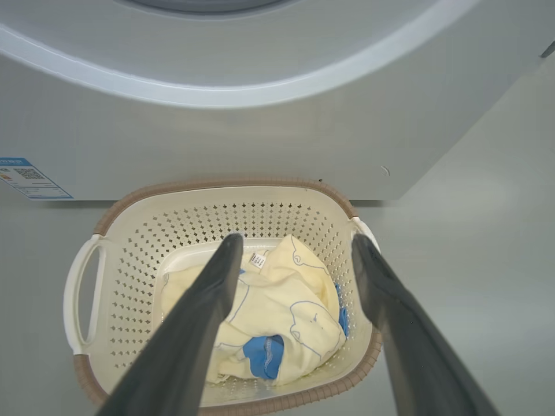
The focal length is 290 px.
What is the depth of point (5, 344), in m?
0.344
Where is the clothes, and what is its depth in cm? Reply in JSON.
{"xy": [285, 301], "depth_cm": 30.8}
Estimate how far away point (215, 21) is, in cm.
21.4
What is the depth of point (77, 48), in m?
0.221
